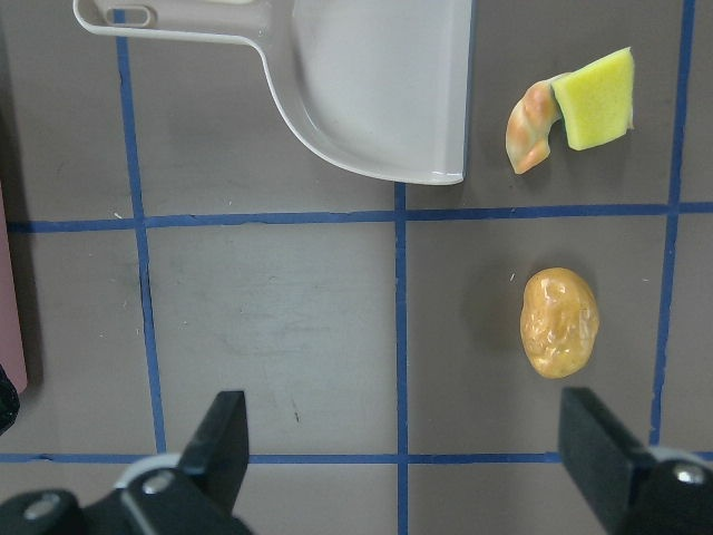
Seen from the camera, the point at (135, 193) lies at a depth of 47 centimeters.
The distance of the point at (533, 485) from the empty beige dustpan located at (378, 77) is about 41 centimeters.
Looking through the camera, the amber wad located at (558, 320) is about 43 centimeters away.
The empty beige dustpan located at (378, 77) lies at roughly 45 centimeters from the camera.
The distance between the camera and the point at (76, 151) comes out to 47 centimeters.
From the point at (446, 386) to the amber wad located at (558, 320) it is 12 centimeters.
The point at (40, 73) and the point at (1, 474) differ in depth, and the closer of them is the point at (40, 73).
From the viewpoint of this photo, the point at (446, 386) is 49 centimeters away.
